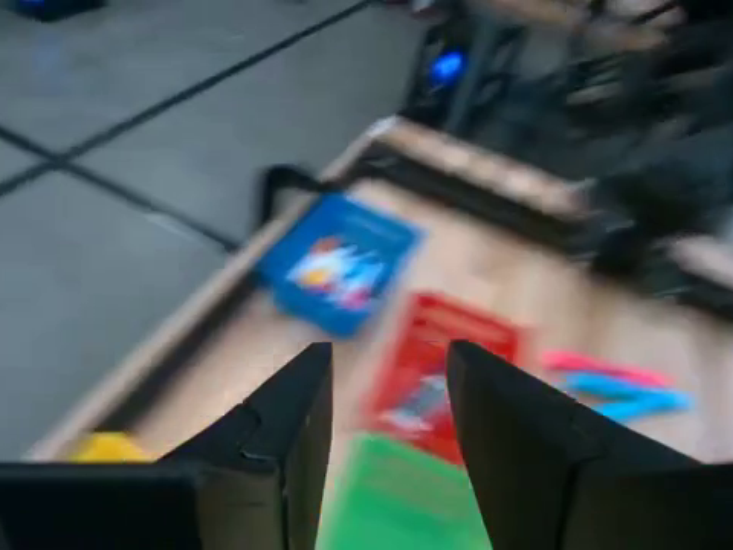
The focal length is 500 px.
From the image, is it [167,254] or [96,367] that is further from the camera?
[167,254]

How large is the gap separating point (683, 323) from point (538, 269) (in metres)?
0.181

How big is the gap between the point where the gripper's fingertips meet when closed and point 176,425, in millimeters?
337

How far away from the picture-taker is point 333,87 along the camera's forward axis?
2904 mm

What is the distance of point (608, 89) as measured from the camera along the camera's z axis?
385 millimetres

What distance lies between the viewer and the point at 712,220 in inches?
21.44

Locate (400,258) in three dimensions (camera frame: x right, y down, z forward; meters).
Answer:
(0.036, -0.017, 0.524)

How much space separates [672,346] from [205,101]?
2.466 metres

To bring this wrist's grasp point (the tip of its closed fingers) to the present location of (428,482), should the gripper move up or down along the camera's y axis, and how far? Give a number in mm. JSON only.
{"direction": "down", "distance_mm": 132}

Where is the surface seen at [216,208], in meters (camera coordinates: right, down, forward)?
(-0.592, -0.260, 1.926)

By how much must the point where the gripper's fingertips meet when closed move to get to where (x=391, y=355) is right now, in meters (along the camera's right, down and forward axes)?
(0.014, 0.047, 0.303)

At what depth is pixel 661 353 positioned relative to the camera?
56.0cm

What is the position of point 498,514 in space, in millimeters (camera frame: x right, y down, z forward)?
(22, 40, 82)

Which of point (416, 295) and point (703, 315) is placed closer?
point (416, 295)

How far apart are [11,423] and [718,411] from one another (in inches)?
56.26

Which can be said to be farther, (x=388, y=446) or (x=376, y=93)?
(x=376, y=93)

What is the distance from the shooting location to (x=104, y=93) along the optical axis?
237.6 cm

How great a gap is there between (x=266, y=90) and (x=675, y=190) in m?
2.524

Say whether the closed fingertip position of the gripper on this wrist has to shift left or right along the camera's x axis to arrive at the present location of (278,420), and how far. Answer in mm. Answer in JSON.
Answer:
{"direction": "left", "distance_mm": 19}

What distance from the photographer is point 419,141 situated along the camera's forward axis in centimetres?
79.3

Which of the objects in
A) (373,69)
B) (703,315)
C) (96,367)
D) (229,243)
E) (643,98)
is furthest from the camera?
(373,69)

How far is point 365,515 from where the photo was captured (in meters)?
0.367

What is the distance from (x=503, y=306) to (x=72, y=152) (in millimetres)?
2065

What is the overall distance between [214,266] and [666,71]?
1.538 meters

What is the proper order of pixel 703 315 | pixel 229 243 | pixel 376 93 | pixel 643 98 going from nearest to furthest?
pixel 643 98, pixel 703 315, pixel 229 243, pixel 376 93

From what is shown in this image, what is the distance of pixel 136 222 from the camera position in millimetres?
1782

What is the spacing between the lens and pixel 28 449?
3.773ft
